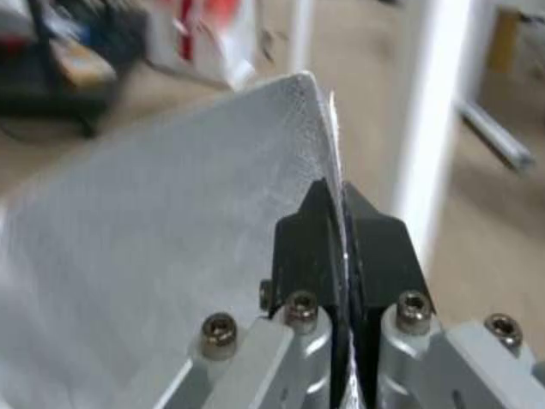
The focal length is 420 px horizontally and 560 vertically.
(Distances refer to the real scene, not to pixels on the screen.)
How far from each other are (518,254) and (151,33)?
1082 millimetres

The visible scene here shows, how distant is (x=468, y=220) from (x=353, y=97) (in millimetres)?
566

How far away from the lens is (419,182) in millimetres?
255

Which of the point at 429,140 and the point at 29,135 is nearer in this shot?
the point at 429,140

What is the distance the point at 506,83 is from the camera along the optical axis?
5.192ft

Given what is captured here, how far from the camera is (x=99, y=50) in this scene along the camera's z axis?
1.122 m

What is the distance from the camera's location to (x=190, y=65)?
4.158 ft

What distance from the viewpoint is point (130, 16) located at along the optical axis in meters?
1.388

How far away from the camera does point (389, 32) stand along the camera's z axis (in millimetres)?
2057

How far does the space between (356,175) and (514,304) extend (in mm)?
386

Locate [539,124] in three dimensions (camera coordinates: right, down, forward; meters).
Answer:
(0.886, -0.198, 1.319)

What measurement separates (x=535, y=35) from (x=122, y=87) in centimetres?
210.4

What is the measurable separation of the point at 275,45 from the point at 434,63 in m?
1.488

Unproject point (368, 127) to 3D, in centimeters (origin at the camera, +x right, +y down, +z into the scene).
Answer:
(27.4, -16.4, 116.5)

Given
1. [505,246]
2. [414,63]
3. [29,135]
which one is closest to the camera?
[414,63]

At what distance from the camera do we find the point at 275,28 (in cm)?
185.6

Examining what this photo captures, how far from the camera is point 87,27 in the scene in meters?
1.218

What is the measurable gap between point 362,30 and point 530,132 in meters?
0.977

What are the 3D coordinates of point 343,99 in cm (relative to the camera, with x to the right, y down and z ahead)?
(22.7, -24.9, 130.0)

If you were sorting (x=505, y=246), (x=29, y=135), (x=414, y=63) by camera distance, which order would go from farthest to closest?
(x=29, y=135), (x=505, y=246), (x=414, y=63)

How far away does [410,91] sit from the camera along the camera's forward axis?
241mm

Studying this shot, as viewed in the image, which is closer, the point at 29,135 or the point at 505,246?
the point at 505,246

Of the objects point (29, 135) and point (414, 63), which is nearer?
point (414, 63)
